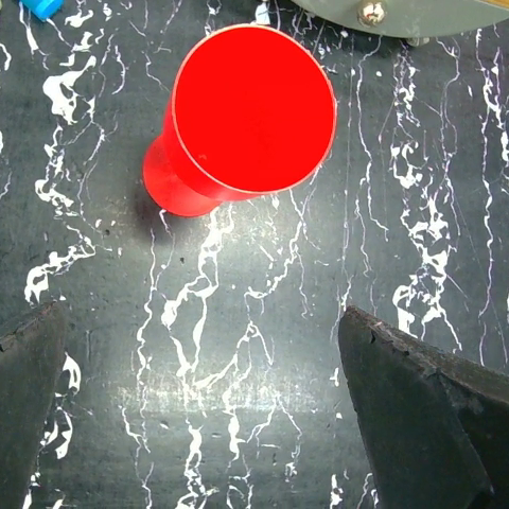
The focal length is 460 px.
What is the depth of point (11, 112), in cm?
35.2
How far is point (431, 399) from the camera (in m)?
0.088
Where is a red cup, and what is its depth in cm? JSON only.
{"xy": [243, 143], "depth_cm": 22.7}
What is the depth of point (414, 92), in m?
0.434
